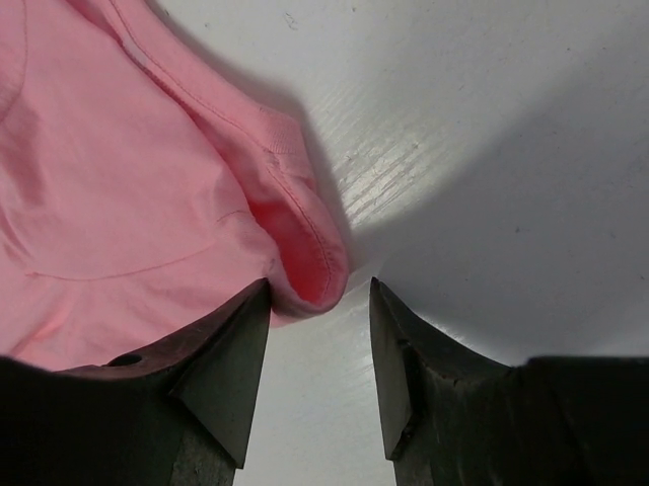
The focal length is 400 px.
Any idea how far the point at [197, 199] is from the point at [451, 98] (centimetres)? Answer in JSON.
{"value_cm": 10.4}
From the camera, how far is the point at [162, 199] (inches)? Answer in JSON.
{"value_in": 6.8}
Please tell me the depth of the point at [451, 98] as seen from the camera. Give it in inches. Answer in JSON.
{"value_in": 4.8}
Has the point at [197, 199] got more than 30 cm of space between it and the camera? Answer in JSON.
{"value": false}
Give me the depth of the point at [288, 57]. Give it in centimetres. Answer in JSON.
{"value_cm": 14.2}
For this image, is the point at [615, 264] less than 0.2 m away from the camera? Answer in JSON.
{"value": true}
